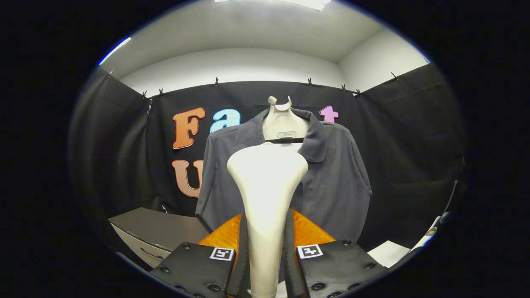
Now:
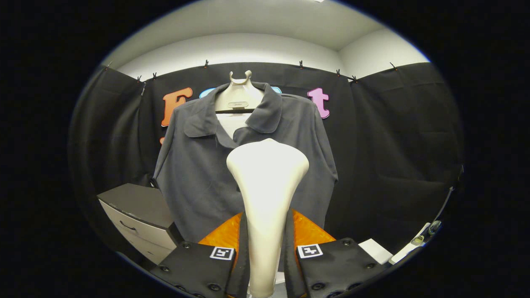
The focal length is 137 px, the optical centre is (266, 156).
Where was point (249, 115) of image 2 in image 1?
[299, 145]
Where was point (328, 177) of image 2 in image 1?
[366, 194]
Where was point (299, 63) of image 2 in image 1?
[308, 81]
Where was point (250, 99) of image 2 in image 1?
[296, 128]
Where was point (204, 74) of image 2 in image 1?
[215, 93]
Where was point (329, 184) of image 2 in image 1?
[367, 199]
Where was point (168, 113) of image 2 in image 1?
[181, 135]
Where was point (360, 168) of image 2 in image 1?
[372, 179]
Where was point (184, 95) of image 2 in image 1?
[196, 116]
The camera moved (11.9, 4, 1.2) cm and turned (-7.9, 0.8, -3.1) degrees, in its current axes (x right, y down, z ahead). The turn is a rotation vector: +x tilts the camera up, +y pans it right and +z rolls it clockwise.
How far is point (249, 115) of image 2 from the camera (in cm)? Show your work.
Same point in image 1: (299, 145)
Lens distortion: too large to triangulate
Estimated depth ≈ 31.4 cm
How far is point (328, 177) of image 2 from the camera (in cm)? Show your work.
Same point in image 1: (366, 194)
Lens distortion: too large to triangulate
Estimated depth ≈ 28.8 cm
